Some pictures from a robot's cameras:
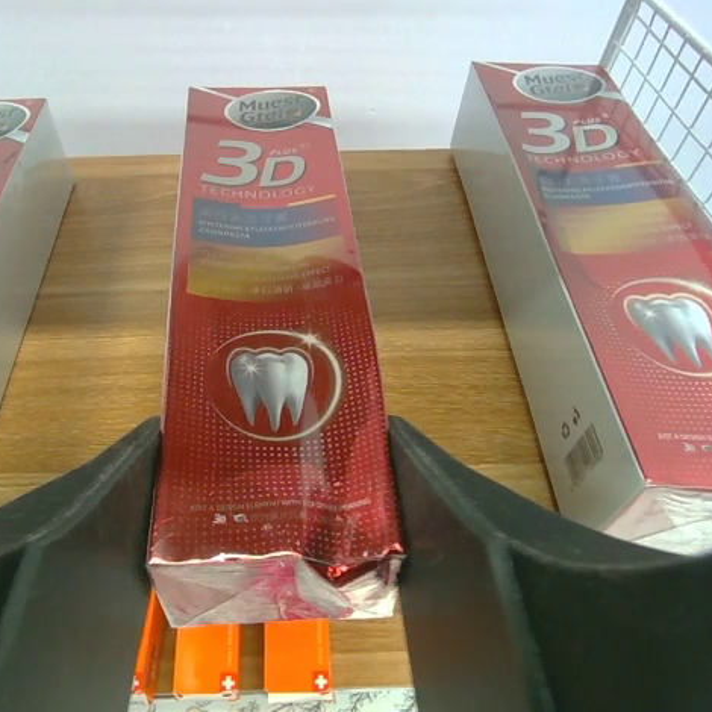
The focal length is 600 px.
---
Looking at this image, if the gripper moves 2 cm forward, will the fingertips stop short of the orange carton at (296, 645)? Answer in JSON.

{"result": false}

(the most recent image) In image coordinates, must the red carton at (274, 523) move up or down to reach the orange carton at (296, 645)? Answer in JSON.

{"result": "down"}

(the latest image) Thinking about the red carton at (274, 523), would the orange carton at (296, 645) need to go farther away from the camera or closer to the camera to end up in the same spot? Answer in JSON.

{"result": "closer"}

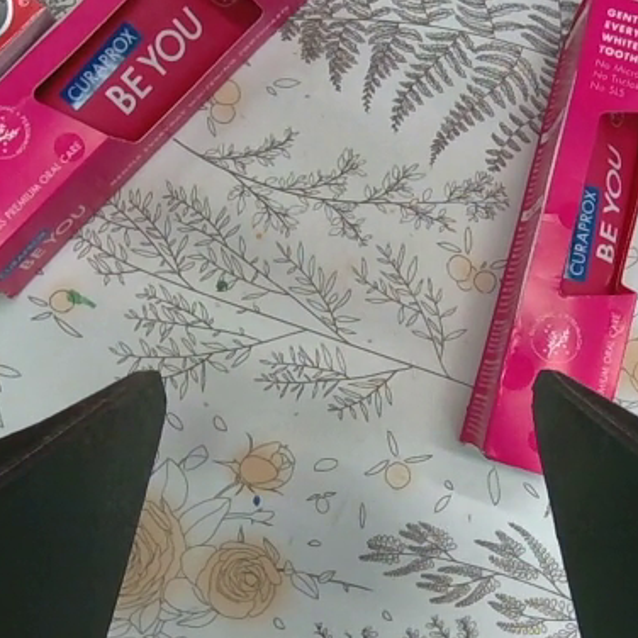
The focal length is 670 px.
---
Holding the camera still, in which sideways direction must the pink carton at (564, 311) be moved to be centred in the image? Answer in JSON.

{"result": "left"}

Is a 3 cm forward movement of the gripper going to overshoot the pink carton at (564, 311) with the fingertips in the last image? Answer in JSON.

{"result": false}

